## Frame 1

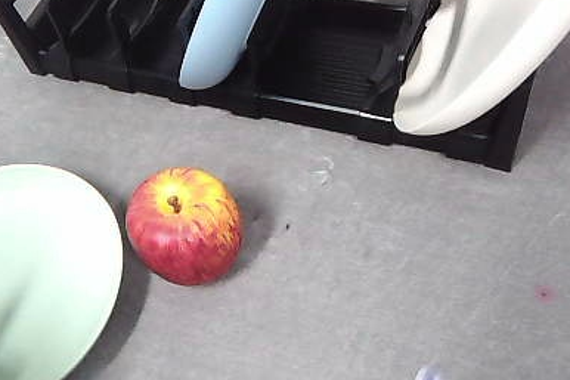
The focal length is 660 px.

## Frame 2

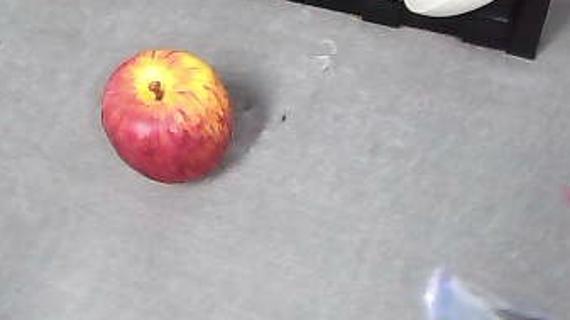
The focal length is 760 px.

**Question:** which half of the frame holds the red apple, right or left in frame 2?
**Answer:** Left.

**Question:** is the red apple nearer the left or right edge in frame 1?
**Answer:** Left.

